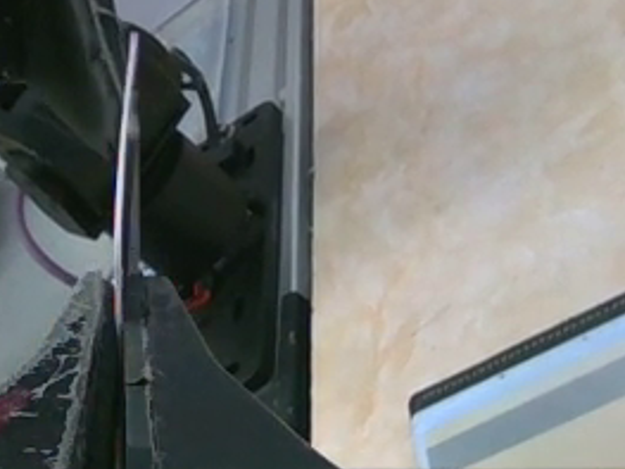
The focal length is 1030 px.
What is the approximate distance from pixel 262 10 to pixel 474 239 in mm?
323

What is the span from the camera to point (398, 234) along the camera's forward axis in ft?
1.500

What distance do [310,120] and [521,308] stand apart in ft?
0.724

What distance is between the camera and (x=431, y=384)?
394 millimetres

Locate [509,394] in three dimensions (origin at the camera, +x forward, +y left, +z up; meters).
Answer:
(0.351, -0.062, -0.051)

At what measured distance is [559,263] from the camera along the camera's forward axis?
38.6cm

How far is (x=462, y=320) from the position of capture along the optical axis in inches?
15.84

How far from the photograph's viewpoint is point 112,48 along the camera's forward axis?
0.210 metres

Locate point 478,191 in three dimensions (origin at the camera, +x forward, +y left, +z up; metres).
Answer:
(0.440, -0.067, 0.019)

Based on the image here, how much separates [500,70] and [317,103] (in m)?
0.124

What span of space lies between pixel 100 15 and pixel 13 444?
144 millimetres

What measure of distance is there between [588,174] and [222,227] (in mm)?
177

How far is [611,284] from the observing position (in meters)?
0.366

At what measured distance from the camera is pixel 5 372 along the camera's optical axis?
61.3cm

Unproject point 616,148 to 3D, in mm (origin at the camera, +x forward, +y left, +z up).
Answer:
(403, -112, 33)

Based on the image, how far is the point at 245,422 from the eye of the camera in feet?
0.302

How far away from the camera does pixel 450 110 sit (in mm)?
486

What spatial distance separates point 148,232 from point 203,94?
148mm
